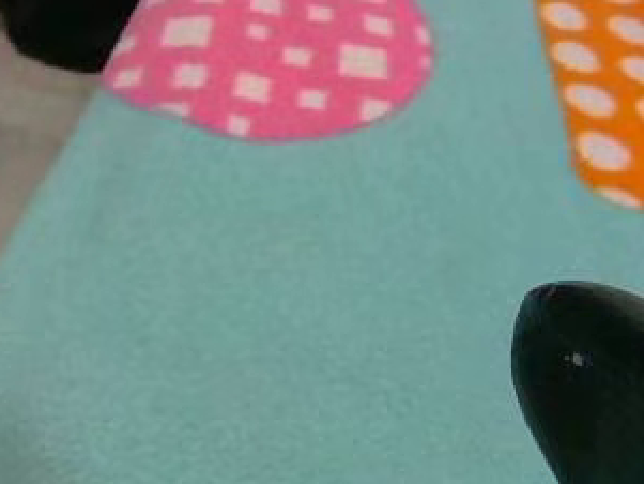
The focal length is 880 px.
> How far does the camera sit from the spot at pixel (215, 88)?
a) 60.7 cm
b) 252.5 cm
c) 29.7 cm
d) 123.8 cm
c
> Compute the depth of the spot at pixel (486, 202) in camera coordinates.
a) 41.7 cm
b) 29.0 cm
b
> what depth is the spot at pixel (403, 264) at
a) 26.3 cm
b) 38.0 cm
a
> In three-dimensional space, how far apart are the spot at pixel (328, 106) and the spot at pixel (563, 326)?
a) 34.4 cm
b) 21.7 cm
b
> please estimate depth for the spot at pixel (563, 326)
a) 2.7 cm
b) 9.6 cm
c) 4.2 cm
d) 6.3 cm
b
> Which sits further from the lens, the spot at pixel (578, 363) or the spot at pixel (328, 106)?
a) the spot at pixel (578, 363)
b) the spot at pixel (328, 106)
b
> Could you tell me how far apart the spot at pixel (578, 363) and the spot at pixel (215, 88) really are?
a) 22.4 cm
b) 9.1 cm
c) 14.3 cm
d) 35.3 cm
a
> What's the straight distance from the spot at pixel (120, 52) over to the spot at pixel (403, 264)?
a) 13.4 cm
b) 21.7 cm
a
